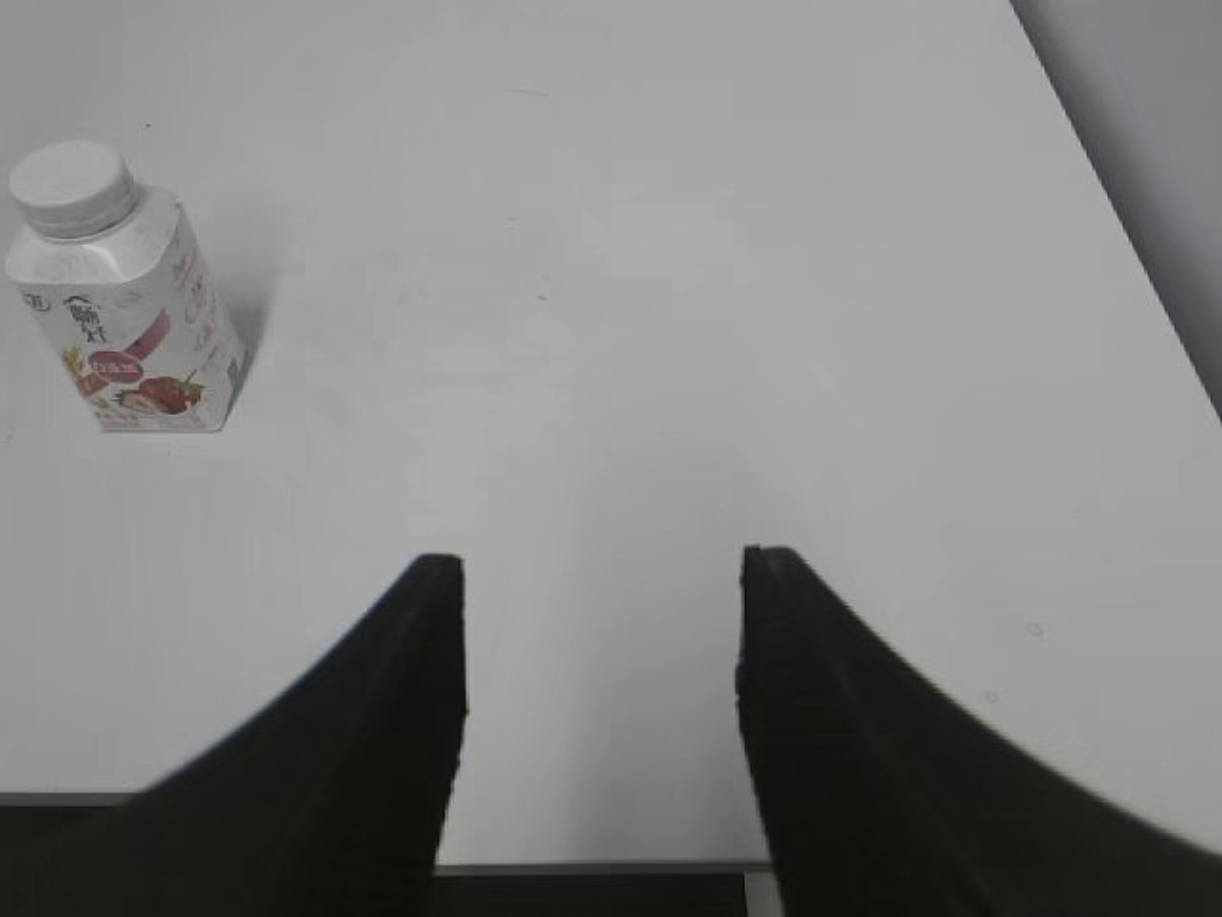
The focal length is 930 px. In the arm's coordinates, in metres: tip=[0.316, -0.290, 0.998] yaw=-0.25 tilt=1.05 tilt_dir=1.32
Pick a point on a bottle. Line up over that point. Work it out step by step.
Bottle: pixel (125, 308)
Spot straight below the gripper: (588, 915)
Offset right in the picture ≈ -0.175 m
Offset up in the picture ≈ 0.196 m
Picture right, in the arm's axes = (cos(yaw), sin(yaw)) = (cos(-0.25), sin(-0.25)) = (0.969, -0.247)
Picture up, in the arm's axes = (-sin(yaw), cos(yaw)) = (0.247, 0.969)
Move = offset right · picture right + offset up · picture up = -0.175 · (0.969, -0.247) + 0.196 · (0.247, 0.969) = (-0.121, 0.233) m
Goal = tip + move = (0.316, -0.290) + (-0.121, 0.233) = (0.195, -0.057) m
Distance to move = √((-0.121)² + 0.233²) = 0.263 m
Lined up already (within 0.02 m)? 0.263 ≥ 0.02, so no
